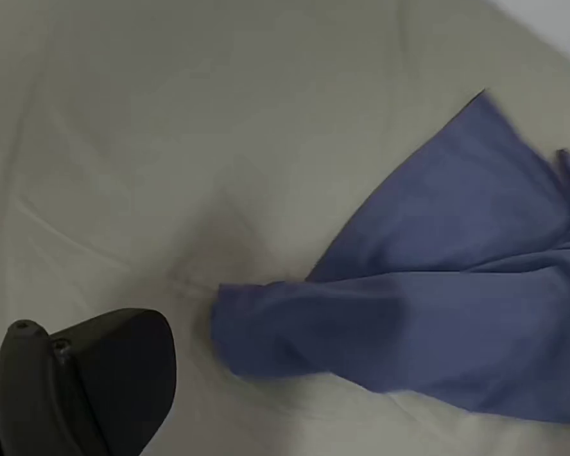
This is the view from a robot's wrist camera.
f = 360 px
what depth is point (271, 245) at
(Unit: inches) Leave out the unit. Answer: 12
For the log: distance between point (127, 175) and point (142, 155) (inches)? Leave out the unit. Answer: 1
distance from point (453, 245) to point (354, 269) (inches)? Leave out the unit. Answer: 5
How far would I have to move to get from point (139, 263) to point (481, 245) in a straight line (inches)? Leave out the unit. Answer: 13
